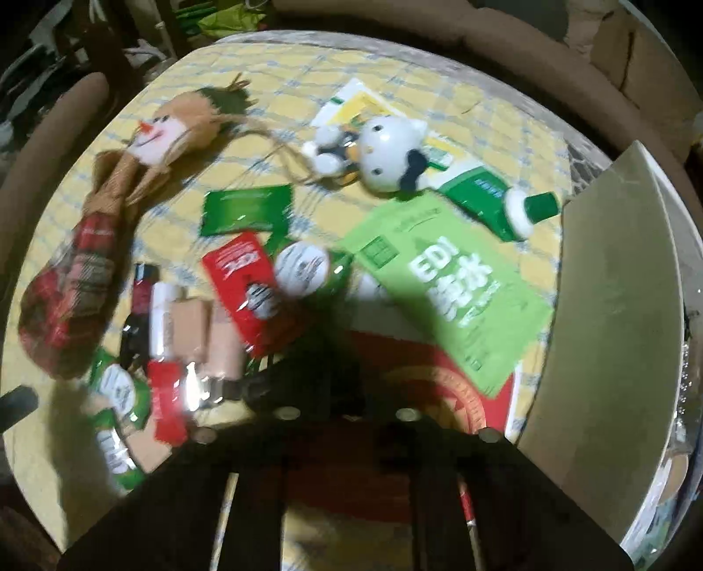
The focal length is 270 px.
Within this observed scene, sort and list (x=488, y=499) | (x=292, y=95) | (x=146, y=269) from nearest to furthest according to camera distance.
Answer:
(x=488, y=499), (x=146, y=269), (x=292, y=95)

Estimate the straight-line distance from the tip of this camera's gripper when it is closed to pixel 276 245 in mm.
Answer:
74

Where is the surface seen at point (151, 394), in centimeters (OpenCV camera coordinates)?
(-10.7, 5.7, 11.4)

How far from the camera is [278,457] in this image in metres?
0.066

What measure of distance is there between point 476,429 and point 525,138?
0.254 metres

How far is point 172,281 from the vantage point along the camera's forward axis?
0.135 metres

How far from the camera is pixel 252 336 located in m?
0.117

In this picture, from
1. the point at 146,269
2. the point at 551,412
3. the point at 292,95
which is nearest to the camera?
the point at 551,412

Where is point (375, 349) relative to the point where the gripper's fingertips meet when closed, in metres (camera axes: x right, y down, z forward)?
(0.014, -0.008, 0.002)

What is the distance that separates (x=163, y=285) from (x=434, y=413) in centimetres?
16.1

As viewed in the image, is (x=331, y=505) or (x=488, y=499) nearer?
(x=488, y=499)

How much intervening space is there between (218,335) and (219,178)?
4.18 inches

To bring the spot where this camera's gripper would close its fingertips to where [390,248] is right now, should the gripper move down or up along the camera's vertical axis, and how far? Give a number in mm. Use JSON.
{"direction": "up", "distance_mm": 60}

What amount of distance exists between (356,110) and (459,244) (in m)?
0.123

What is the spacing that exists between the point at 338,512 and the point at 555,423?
121 millimetres

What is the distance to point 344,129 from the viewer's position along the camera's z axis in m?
0.138

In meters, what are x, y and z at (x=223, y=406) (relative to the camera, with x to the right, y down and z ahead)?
(-0.066, 0.062, 0.126)

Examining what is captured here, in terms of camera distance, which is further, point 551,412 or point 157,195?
point 157,195

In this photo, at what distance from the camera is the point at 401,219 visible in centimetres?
15.4

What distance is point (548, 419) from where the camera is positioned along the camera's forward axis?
10.3 cm

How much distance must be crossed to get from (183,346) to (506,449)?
14.5 cm

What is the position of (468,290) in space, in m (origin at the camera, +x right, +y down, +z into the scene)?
(0.069, -0.001, 0.139)

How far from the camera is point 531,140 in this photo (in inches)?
7.37

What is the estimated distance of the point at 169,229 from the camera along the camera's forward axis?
14.3 cm

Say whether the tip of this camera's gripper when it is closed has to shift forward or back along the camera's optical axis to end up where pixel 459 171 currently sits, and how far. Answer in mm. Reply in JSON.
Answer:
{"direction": "forward", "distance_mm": 31}

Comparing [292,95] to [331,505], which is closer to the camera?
[331,505]

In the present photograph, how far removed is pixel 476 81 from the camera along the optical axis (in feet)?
0.699
